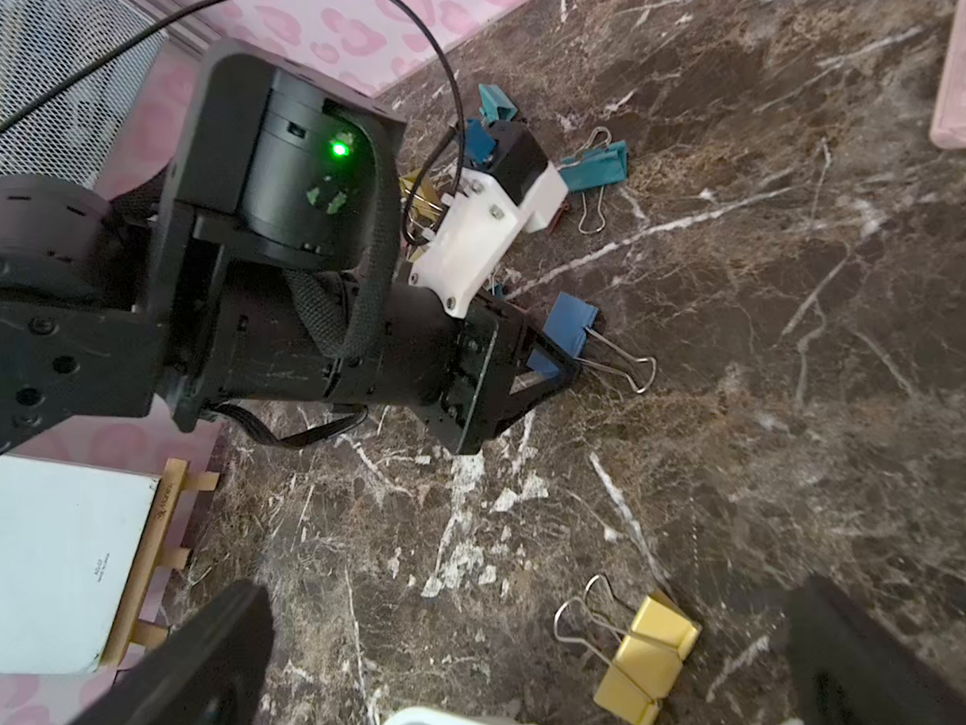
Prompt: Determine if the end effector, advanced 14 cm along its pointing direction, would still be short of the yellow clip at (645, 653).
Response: No.

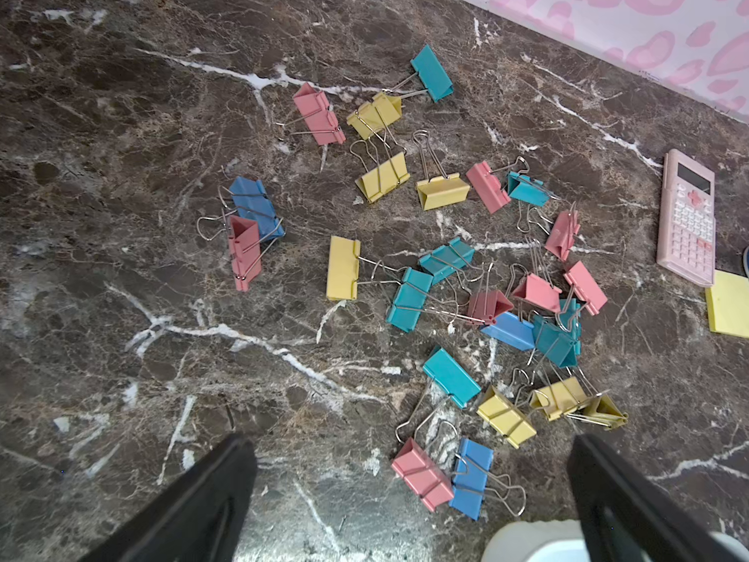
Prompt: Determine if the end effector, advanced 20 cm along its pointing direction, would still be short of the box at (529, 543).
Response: No.

